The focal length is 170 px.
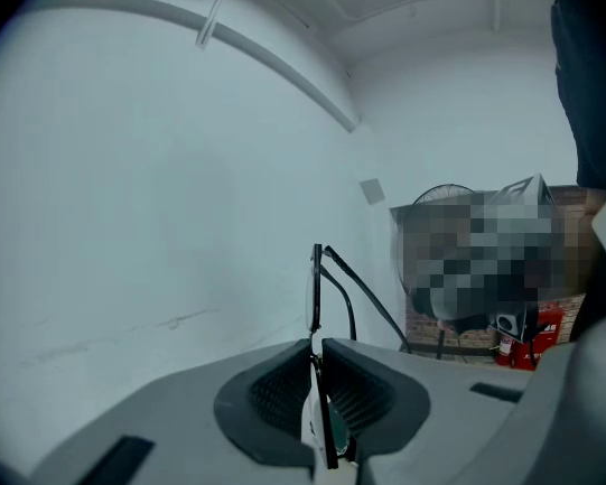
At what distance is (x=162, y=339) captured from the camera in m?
0.291

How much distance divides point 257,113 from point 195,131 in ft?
0.941

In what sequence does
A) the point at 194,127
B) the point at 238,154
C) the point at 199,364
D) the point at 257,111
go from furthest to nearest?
the point at 257,111 > the point at 238,154 > the point at 194,127 > the point at 199,364

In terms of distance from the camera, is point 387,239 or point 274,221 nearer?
point 274,221

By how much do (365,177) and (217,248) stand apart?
1.263m

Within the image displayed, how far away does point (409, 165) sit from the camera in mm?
1178

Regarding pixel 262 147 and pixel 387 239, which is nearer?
pixel 262 147

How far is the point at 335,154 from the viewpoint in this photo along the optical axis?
1.030 m

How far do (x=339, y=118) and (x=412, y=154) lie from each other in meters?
0.647

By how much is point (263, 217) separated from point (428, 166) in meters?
1.342

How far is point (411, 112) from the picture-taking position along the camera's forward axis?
112.6cm

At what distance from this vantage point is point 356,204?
117.3 centimetres

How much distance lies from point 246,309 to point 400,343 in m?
1.758

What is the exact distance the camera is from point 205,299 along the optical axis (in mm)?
389

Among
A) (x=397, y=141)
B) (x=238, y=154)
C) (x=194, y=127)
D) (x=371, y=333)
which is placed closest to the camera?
(x=194, y=127)

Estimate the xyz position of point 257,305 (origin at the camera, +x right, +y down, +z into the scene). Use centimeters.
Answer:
(-14.5, 19.4, 49.8)

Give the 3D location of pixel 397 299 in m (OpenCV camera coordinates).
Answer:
(0.801, 0.479, 1.266)

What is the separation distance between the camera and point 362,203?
4.162ft

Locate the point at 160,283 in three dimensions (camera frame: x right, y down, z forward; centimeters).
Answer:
(-32.5, 8.7, 31.6)

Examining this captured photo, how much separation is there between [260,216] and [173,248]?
0.281m

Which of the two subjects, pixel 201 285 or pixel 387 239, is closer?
pixel 201 285

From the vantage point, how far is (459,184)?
3.164ft

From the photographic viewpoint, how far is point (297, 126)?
0.766m
